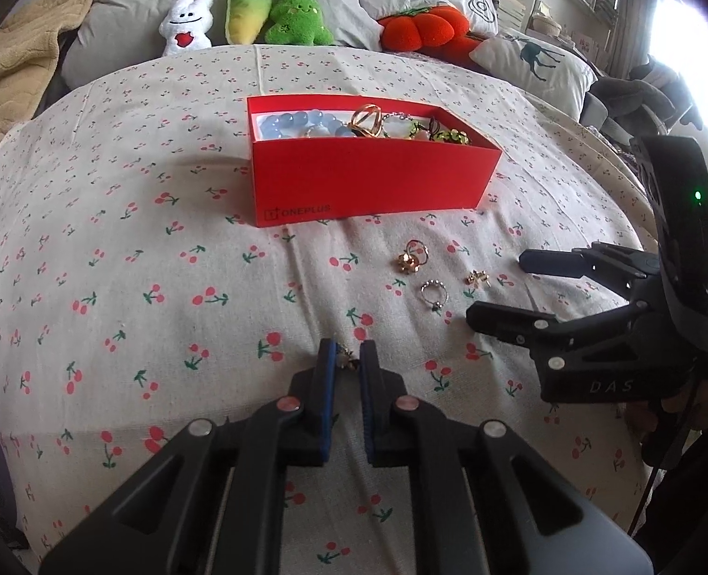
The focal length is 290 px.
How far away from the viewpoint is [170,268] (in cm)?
13.2

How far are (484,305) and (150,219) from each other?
20.5 cm

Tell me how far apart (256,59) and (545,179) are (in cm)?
45.6

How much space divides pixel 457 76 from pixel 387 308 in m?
0.59

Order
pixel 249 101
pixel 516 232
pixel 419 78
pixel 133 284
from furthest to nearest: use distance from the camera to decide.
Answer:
pixel 419 78 → pixel 516 232 → pixel 249 101 → pixel 133 284

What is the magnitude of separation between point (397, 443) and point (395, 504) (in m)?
0.04

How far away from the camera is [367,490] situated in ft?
0.29

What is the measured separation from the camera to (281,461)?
0.202 ft

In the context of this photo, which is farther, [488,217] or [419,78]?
[419,78]

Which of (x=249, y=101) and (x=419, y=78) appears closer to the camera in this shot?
(x=249, y=101)

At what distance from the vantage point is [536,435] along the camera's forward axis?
0.352 feet

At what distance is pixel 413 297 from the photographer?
156 mm

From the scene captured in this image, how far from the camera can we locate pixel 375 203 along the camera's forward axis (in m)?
0.18

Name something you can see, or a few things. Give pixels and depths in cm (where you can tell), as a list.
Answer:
- silver hoop [434,294]
- gold ring [413,260]
- small earring [345,359]: 12.2 cm

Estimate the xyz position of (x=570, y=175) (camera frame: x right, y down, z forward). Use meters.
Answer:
(0.351, -0.175, 0.337)

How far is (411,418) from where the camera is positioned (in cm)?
7.3

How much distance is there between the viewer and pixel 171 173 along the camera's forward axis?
0.17 metres

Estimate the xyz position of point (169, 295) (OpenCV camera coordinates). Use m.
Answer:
(-0.094, 0.005, 0.125)
